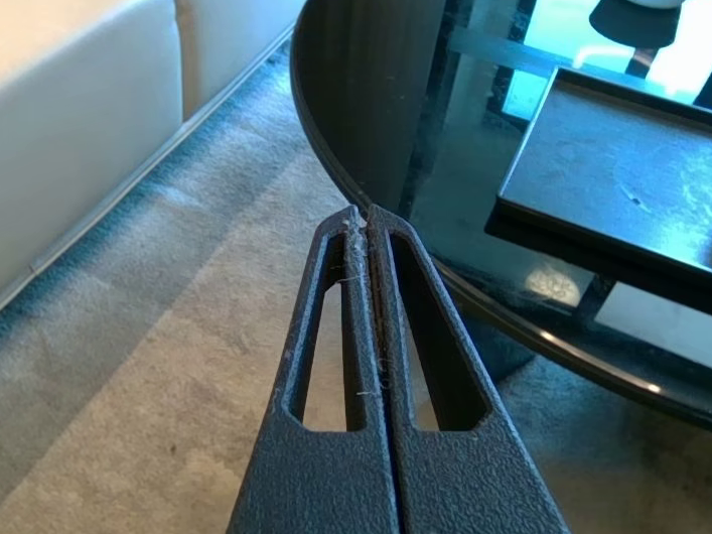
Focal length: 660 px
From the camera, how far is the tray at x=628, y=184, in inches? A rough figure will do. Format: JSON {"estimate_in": 24}
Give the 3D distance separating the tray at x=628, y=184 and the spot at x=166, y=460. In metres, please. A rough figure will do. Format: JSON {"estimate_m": 0.63}
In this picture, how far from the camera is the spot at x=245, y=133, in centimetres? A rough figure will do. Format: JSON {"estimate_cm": 131}
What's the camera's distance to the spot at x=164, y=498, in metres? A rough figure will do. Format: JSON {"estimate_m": 0.80}
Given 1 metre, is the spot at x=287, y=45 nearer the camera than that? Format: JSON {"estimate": false}
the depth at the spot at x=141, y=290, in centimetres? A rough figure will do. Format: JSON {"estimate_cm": 103}
